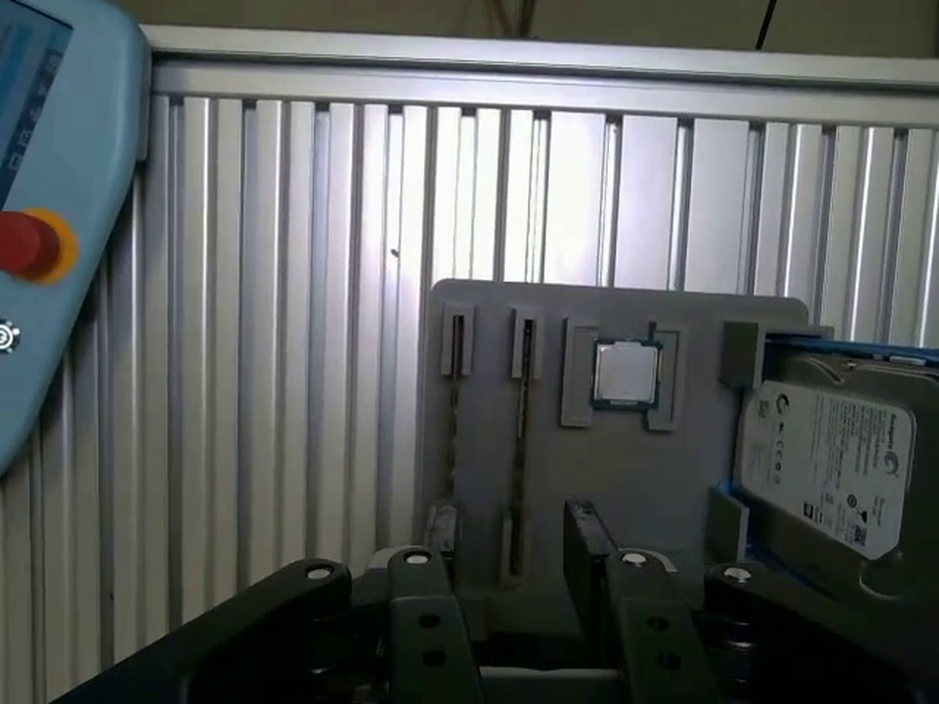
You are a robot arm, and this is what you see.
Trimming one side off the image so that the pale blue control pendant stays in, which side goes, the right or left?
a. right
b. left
a
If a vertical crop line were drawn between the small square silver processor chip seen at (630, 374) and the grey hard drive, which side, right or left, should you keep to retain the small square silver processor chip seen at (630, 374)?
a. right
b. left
b
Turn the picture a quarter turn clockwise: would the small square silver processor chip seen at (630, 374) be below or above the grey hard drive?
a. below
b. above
b
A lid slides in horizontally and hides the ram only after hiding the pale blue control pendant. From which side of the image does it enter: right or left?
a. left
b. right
a
